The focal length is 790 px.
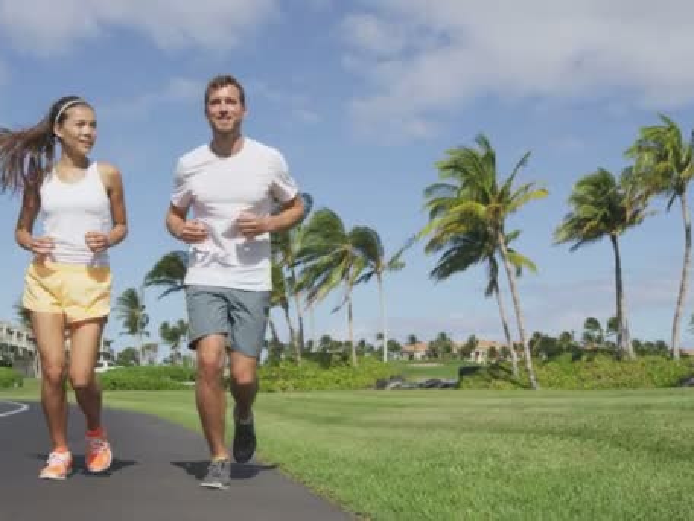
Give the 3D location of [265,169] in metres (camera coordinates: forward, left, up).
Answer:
(4.43, 0.46, 0.51)

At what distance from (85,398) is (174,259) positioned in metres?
46.3

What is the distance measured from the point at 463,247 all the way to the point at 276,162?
3438cm

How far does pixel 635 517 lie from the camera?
289cm

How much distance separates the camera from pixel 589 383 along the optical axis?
93.3ft

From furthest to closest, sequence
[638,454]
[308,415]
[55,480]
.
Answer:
[308,415]
[638,454]
[55,480]

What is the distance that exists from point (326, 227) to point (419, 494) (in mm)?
38858

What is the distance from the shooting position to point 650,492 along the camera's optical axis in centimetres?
336

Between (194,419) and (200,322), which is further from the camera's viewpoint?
(194,419)

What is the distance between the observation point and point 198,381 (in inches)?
168

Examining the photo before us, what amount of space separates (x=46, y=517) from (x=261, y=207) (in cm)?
200

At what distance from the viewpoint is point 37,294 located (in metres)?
4.28

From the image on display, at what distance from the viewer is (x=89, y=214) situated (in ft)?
14.5

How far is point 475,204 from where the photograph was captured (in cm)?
2995

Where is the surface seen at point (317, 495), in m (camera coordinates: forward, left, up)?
(3.81, 0.14, -1.14)

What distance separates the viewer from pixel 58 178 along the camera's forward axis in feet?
14.9

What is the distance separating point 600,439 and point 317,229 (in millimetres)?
36733

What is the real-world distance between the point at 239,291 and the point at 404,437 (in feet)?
9.81

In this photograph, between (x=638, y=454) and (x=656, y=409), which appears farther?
(x=656, y=409)

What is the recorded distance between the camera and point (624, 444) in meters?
5.40

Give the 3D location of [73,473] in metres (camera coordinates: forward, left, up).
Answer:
(4.44, 1.55, -1.20)

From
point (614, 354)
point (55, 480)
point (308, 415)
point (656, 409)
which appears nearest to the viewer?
point (55, 480)

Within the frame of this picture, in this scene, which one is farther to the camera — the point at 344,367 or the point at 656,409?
the point at 344,367
